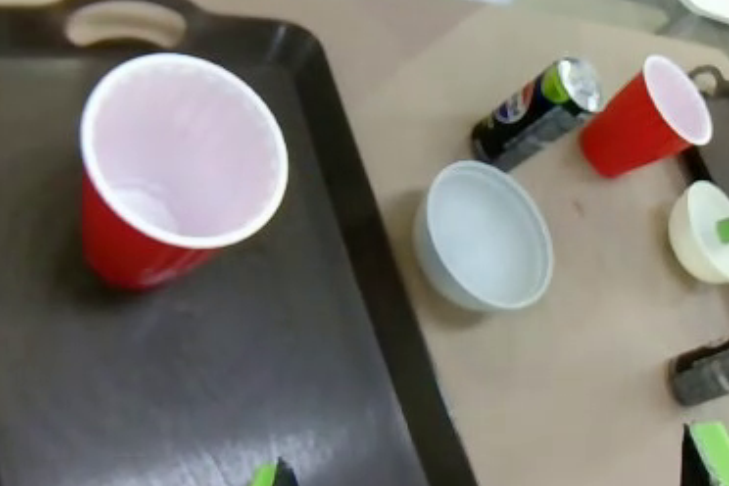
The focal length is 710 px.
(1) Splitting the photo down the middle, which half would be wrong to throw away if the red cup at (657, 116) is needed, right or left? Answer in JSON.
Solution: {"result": "right"}
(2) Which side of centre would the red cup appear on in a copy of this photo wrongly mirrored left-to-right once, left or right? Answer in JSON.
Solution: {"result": "left"}
